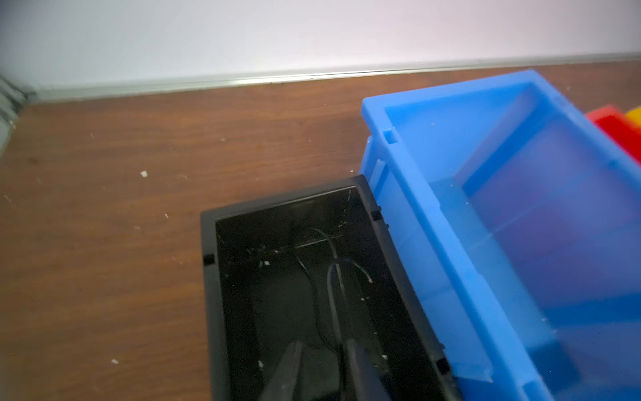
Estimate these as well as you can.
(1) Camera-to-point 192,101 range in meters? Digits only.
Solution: 0.315
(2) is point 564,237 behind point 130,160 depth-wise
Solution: nope
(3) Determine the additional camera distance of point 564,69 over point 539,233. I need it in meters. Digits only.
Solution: 0.214
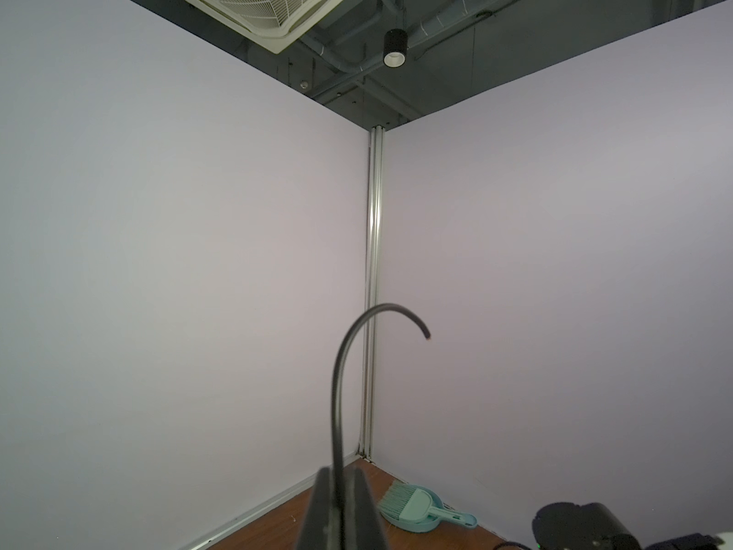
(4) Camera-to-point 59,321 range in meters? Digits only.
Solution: 0.420
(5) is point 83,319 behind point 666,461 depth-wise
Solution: nope
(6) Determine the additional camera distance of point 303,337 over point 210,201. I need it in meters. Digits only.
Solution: 0.184
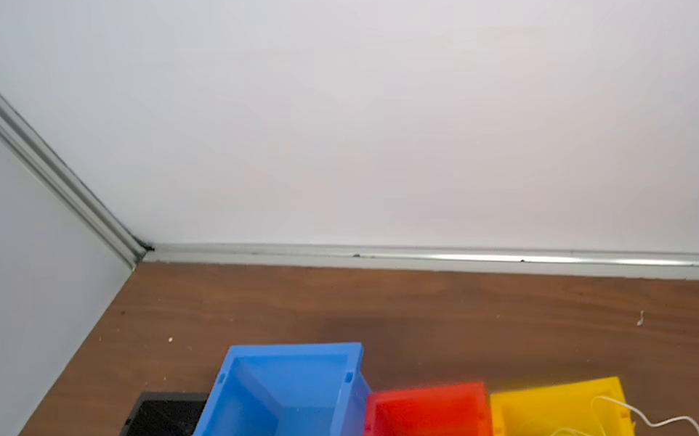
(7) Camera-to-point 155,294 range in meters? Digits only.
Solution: 0.838
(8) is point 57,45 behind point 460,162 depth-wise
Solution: yep
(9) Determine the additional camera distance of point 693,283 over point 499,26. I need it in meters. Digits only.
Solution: 0.091
